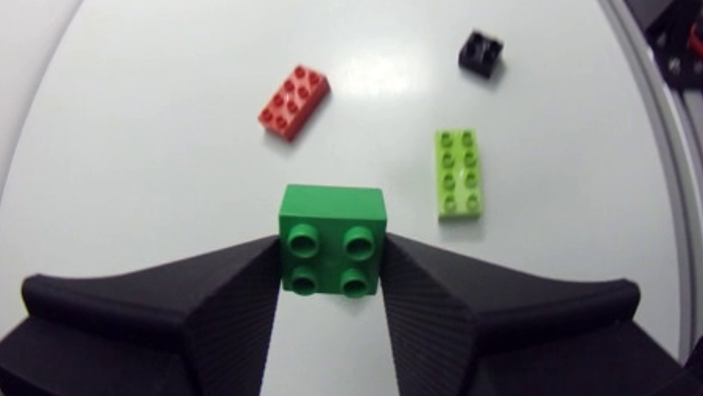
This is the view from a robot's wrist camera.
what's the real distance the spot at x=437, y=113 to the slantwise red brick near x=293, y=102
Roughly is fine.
Around 12 centimeters.

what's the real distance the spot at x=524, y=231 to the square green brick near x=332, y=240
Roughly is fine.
Around 19 centimeters.

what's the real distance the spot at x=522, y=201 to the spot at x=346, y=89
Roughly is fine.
Around 18 centimeters.

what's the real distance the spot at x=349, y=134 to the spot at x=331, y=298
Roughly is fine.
Around 13 centimeters.

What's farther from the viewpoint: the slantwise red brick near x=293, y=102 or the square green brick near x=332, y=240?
Probably the slantwise red brick.

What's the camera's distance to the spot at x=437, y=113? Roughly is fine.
The spot at x=437, y=113 sits about 28 centimeters away.

